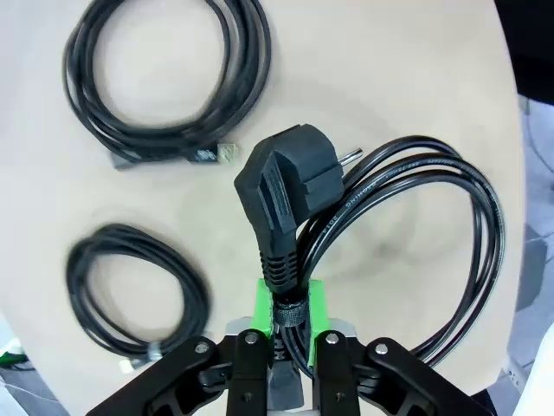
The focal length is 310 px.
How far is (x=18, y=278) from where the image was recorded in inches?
10.05

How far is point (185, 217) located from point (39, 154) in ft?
0.500

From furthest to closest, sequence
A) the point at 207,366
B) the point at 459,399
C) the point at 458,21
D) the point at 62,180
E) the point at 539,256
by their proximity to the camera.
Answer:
1. the point at 539,256
2. the point at 62,180
3. the point at 458,21
4. the point at 207,366
5. the point at 459,399

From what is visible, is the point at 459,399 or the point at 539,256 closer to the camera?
the point at 459,399

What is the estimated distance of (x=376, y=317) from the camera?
0.253 metres

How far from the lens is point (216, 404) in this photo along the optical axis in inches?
11.42

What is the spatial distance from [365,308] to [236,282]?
4.31 inches

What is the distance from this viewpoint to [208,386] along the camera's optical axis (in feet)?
0.303

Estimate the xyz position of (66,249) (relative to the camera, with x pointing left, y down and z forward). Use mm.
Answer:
(195, 32, 242)

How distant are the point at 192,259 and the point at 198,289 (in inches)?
0.93

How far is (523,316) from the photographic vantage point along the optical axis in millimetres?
1196

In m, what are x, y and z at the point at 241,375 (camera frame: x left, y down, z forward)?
(0.011, 0.047, 0.083)

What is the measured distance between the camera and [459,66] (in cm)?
19.2

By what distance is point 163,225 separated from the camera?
0.764 feet

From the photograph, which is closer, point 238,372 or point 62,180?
point 238,372

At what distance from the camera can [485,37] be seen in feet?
0.600

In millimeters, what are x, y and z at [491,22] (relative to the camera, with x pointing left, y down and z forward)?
(-174, -157, 178)

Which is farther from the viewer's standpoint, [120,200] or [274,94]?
[120,200]

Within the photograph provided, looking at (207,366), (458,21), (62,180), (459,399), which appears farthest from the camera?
(62,180)

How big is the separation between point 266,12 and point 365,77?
0.273ft

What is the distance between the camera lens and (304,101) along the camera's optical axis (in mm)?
205

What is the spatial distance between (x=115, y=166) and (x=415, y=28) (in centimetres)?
24.7

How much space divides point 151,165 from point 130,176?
21mm
